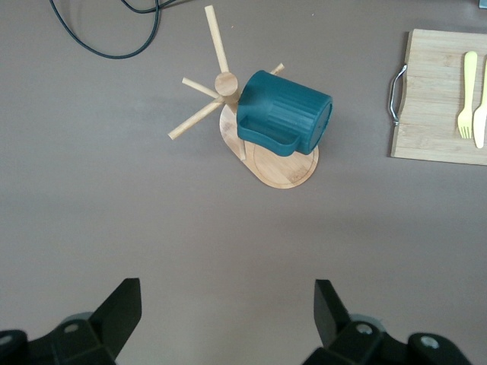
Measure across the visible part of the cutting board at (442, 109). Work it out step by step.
Actual size ~ 23.9 cm
Endpoints: (438, 160), (449, 32)
Size in the image = sqrt((449 - 438)**2 + (160 - 32)**2) = 128 px
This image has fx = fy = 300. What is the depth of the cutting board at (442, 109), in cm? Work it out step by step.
Depth = focal length * actual size / size in the image = 300 * 23.9 / 128 = 56.0 cm
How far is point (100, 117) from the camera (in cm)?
60.1
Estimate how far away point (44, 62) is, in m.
0.589
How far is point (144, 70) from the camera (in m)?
0.587
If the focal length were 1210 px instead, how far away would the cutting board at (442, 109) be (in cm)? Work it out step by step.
Depth = focal length * actual size / size in the image = 1210 * 23.9 / 128 = 225.9 cm
